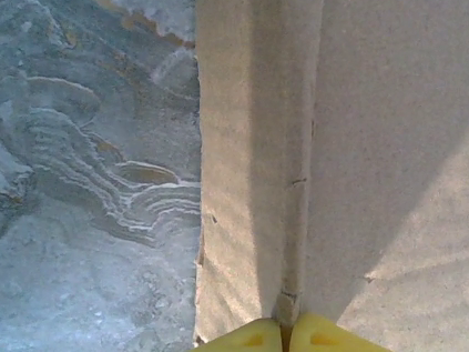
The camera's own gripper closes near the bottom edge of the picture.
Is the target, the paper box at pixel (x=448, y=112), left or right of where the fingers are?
Right for the paper box at pixel (x=448, y=112).
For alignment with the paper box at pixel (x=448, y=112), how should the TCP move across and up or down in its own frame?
Go 2.2 inches right and 1.1 inches up.
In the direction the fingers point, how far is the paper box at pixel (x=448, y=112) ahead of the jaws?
It's 3.0 inches.
